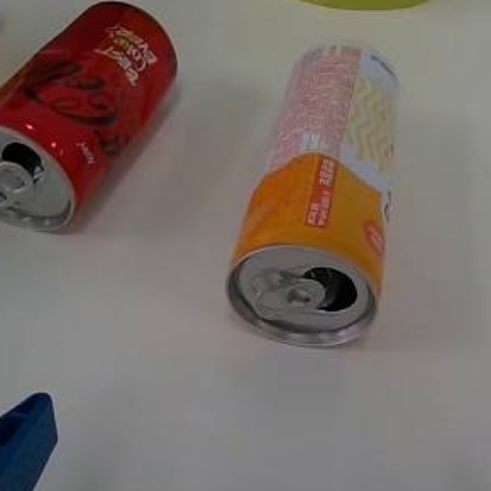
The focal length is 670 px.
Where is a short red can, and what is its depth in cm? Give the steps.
Location: (38, 149)
Edge pixels: (24, 68), (115, 158)
Size in pixels = √((115 − 24)² + (158 − 68)²) = 128 px
Physical size ≈ 5.0 cm
Depth = focal length × physical size ÷ size in pixels = 670 × 5.0 ÷ 128 = 26.2 cm
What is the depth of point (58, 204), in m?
0.261
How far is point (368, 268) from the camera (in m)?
0.216
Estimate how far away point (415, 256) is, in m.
0.279
